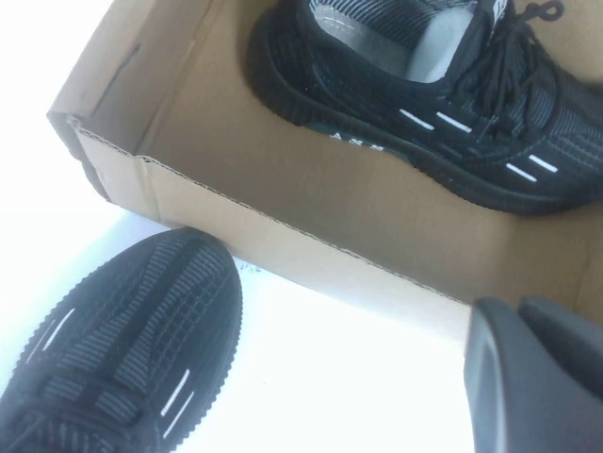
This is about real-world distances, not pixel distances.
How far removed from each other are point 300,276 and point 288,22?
0.490 feet

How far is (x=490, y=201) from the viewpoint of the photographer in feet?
1.239

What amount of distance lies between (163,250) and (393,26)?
20.2 cm

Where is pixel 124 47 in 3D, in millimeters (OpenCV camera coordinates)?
(-73, -81, 249)

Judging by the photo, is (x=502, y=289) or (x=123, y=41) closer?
(x=123, y=41)

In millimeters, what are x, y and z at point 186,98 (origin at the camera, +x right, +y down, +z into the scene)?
(-68, -85, 361)

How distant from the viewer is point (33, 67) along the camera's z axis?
34.3cm

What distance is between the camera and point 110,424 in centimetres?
25.5

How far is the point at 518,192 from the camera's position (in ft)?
1.204

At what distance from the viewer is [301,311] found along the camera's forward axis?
1.147ft

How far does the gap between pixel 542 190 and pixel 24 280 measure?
0.318 meters

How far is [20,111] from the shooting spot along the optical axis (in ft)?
1.106

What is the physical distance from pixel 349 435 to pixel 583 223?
0.717 feet

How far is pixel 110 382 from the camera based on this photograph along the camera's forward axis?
26.2 cm

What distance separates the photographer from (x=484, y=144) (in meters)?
0.339

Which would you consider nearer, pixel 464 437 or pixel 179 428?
pixel 179 428

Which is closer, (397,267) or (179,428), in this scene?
(179,428)

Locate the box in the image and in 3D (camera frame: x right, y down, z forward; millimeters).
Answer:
(377,203), at (55, -20, 373)
